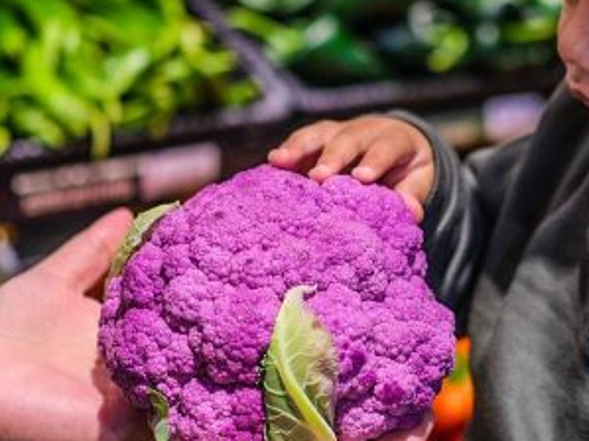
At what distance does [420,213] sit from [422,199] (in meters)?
0.07

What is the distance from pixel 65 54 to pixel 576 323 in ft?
5.23

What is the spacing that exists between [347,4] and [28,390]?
1.64m

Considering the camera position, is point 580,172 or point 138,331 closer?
point 138,331

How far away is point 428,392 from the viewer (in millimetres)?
1301

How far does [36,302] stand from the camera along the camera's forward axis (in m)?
1.52

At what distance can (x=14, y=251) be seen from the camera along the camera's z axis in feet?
8.66

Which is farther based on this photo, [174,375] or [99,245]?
[99,245]

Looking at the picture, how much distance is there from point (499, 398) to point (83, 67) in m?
1.48

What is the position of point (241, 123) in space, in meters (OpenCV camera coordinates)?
(-0.09, -0.17, 2.64)

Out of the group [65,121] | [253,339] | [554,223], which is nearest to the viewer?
[253,339]

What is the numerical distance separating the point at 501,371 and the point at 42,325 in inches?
17.9

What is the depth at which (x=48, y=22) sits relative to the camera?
9.27ft

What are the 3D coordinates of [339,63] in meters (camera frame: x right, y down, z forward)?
(0.09, -0.29, 2.81)

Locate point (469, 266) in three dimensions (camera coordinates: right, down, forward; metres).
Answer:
(0.19, 0.05, 1.60)

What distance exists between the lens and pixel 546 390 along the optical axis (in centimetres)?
142

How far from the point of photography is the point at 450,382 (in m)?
2.18

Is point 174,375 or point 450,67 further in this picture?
point 450,67

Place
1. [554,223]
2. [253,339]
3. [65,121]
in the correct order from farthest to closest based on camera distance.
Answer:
[65,121] → [554,223] → [253,339]

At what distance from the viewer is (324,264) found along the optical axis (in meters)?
1.27

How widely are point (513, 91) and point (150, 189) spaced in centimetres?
71

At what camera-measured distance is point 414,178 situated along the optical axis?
149cm

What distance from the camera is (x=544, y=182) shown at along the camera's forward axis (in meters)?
1.58
